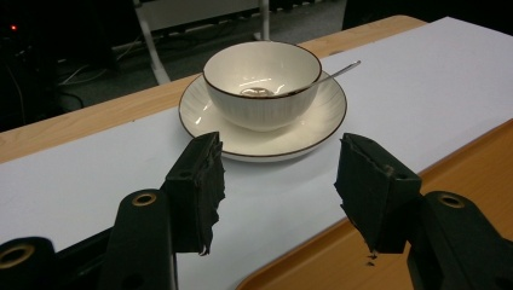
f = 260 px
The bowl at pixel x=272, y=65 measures 0.099 m across.
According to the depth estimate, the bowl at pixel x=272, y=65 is 0.303 m from the camera.
